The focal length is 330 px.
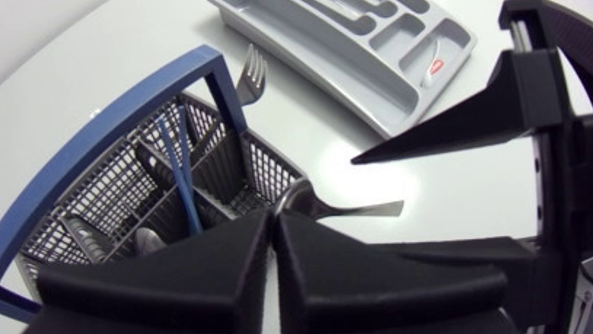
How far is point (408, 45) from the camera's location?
42.7cm

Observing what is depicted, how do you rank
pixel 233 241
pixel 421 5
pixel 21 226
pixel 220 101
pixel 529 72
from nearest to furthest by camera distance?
pixel 233 241 < pixel 529 72 < pixel 21 226 < pixel 220 101 < pixel 421 5

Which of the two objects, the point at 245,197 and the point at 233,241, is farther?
the point at 245,197

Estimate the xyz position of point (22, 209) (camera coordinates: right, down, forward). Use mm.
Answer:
(-130, 25, 118)

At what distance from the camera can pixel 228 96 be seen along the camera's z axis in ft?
0.695

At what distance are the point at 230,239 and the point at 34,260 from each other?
27.0cm

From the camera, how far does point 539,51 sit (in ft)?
0.306

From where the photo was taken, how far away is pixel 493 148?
0.400m

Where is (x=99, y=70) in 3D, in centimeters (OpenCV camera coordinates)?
(-31.3, -14.8, 44.2)

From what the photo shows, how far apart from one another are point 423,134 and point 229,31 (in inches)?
17.53

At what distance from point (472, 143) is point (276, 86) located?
35.0cm

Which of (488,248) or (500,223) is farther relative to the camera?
(500,223)

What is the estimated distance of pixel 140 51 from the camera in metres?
0.462

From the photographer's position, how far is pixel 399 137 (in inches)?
4.96

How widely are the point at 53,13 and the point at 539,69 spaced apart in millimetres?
715

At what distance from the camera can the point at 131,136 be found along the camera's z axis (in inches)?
10.19

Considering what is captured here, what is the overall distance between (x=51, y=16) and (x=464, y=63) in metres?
0.762

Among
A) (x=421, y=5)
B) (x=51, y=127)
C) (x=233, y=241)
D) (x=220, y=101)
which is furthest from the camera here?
(x=421, y=5)

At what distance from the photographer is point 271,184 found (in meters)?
0.302

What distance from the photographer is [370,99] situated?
427 millimetres

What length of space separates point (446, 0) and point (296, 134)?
0.454 metres

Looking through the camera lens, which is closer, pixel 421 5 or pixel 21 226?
pixel 21 226

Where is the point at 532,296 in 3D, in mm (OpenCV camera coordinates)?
(86, 49, 91)
